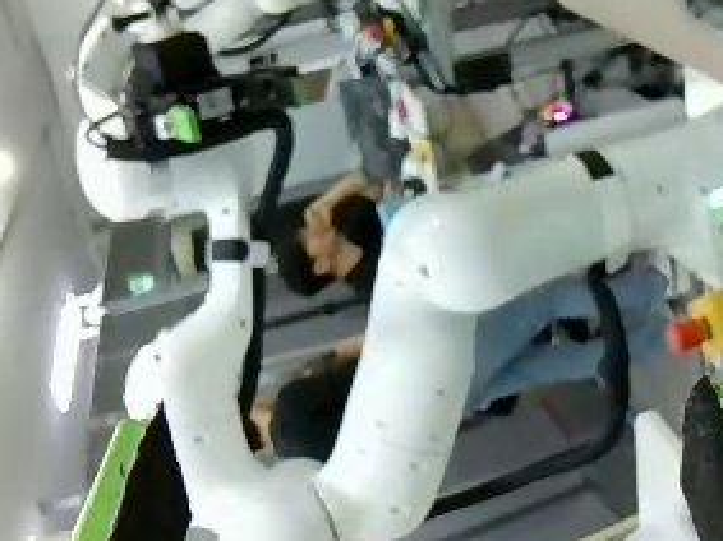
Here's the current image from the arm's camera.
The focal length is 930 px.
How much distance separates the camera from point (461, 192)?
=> Close to 33.6 inches.
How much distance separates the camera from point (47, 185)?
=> Close to 214.8 inches.
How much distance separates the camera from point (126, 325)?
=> Close to 220.2 inches.
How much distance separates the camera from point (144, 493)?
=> Close to 5.1 inches.
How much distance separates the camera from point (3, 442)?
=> Close to 148.5 inches.
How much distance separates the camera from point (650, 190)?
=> Close to 34.3 inches.
